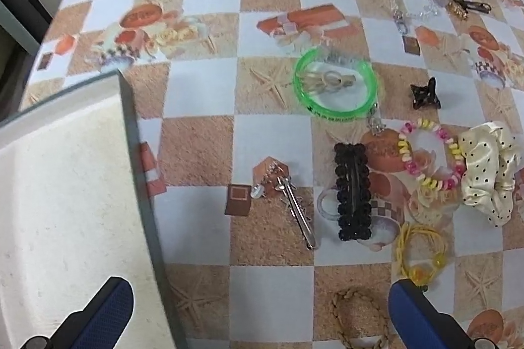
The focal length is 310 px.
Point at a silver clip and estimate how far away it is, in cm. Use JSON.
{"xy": [295, 203], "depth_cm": 24.1}
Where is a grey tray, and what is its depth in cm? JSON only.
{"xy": [67, 229], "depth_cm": 24.0}
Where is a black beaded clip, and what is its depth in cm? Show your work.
Position in the image: (352, 192)
Edges: (350, 143), (356, 240)
Size in pixels = √((356 − 350)² + (240 − 143)²) = 97 px
Real size ≈ 8.1 cm
Distance from the camera = focal length × real size ÷ size in pixels = 310 × 8.1 ÷ 97 = 25.9 cm
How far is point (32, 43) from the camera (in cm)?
76.1
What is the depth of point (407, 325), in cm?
8.9
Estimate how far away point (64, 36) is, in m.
0.29
